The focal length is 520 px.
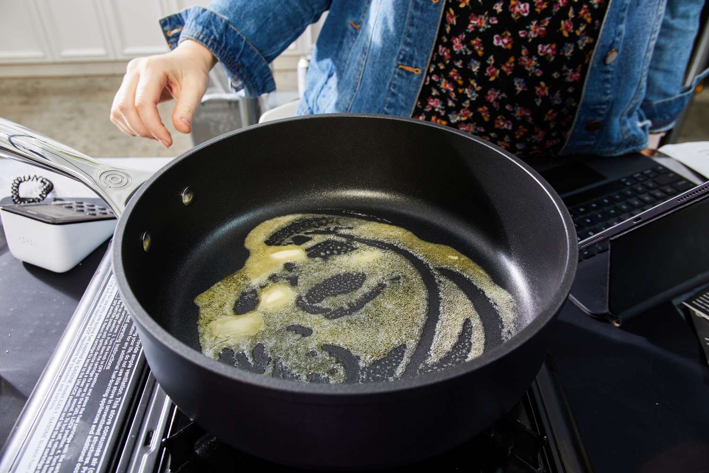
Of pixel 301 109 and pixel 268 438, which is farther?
pixel 301 109

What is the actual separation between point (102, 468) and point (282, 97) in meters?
1.28

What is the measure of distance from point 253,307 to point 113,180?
0.20 metres

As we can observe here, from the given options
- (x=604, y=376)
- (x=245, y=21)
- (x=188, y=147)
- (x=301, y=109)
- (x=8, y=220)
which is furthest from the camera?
(x=188, y=147)

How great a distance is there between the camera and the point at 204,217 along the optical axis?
24.6 inches

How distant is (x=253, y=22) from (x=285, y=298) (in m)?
0.41

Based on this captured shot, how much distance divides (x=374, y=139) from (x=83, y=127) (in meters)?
2.12

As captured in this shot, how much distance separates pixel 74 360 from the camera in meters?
0.48

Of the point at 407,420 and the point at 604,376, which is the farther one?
the point at 604,376

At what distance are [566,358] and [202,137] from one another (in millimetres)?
1103

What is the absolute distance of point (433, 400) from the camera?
31cm

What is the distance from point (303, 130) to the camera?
64cm

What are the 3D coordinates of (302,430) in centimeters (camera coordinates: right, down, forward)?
(-3, 12, 32)

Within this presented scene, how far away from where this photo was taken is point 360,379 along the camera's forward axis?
46 centimetres

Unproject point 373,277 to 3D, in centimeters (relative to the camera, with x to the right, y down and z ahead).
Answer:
(2, 5, 57)

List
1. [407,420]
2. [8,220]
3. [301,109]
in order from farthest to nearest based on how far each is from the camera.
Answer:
1. [301,109]
2. [8,220]
3. [407,420]

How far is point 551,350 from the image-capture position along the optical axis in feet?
1.75

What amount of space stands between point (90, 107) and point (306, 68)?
180 cm

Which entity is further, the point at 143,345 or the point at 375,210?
the point at 375,210

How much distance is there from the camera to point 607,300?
0.55 m

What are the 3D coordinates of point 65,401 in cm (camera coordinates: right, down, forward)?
(-25, 14, 44)

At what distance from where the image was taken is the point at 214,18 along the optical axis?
2.27ft

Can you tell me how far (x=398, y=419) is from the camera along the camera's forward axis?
0.31 m
